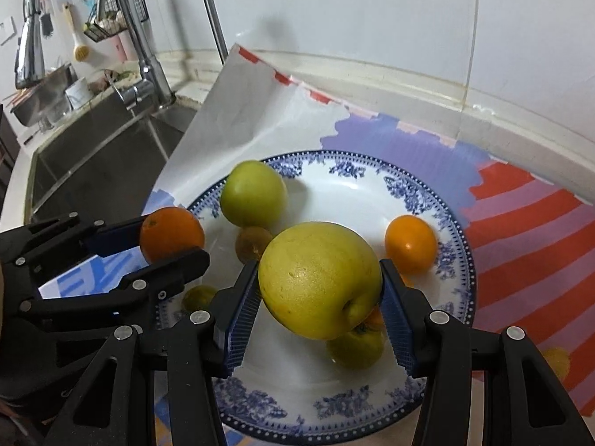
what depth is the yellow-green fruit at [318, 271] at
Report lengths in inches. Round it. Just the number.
4
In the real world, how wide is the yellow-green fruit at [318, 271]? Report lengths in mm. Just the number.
48
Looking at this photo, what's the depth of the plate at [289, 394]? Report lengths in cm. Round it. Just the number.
11
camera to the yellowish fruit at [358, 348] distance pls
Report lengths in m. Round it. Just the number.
0.12
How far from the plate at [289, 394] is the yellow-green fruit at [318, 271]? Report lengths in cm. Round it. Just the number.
9
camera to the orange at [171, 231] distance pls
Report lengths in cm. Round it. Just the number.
14
